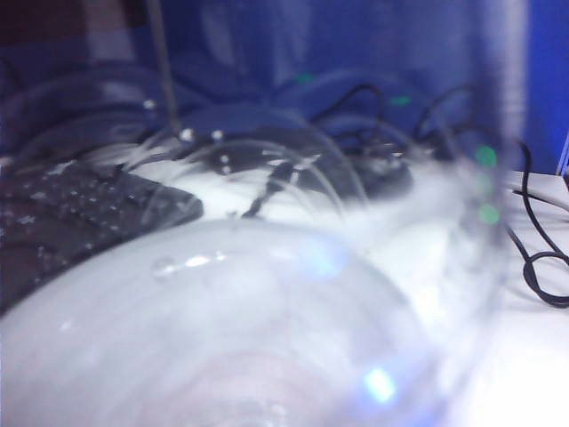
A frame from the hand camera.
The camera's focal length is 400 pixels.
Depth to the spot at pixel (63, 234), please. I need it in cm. 26.2
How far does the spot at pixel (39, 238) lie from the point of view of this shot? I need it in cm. 25.6
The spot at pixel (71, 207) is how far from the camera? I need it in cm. 28.7
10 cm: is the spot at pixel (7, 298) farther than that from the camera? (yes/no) yes
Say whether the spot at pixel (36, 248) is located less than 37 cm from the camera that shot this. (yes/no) yes
